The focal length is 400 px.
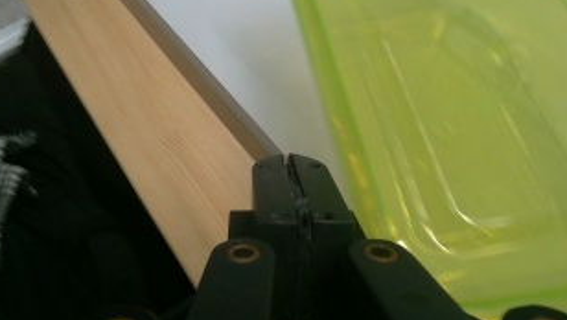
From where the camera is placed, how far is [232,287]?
0.06 m

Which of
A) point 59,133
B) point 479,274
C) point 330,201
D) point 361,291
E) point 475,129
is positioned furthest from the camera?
point 59,133

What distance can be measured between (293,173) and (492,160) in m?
0.10

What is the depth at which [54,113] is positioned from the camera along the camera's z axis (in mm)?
313

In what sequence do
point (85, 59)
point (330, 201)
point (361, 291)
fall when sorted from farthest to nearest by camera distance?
point (85, 59), point (330, 201), point (361, 291)

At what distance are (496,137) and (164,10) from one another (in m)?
0.17

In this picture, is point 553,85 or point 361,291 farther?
point 553,85

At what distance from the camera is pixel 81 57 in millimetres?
219

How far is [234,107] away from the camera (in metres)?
0.18

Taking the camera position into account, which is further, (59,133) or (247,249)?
(59,133)

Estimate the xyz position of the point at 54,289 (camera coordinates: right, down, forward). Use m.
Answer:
(-0.132, 0.075, 0.218)

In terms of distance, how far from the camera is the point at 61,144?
0.974 feet

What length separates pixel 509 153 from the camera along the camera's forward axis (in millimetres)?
168

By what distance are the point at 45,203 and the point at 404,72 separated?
0.24 metres

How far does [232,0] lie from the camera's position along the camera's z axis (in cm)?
20.9

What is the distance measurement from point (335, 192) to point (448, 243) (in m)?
0.08

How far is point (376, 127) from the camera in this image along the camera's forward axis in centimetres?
17.5

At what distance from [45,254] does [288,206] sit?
0.685 feet

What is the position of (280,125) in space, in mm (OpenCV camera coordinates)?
(-2, -15, 177)

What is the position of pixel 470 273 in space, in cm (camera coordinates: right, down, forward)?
(6.8, 4.2, 15.1)

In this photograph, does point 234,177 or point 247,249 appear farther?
point 234,177

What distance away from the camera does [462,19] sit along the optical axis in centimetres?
19.9

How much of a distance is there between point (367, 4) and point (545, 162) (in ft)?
0.35
